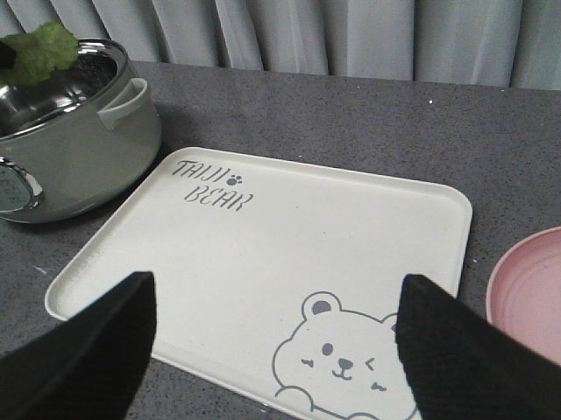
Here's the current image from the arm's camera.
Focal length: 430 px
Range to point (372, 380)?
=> 335 millimetres
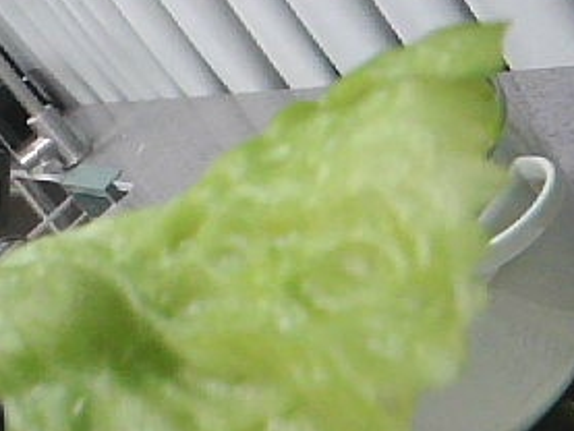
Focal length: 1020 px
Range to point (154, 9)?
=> 1272 millimetres
